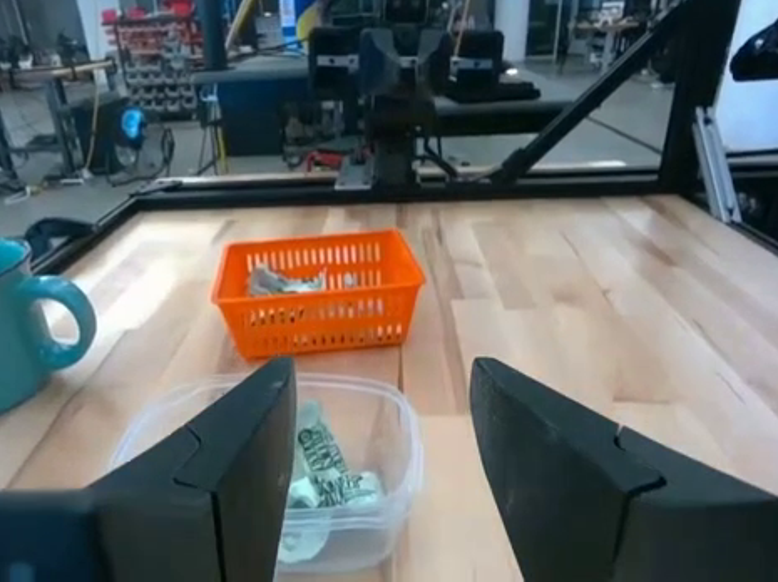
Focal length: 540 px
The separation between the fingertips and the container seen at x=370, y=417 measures 18.4 cm.
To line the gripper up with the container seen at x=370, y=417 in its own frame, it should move 0.8 cm to the right and 10.7 cm down.
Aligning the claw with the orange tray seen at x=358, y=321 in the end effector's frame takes 0.3 cm to the right and 8.1 cm down.
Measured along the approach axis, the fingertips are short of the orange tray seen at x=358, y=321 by 21.4 cm.
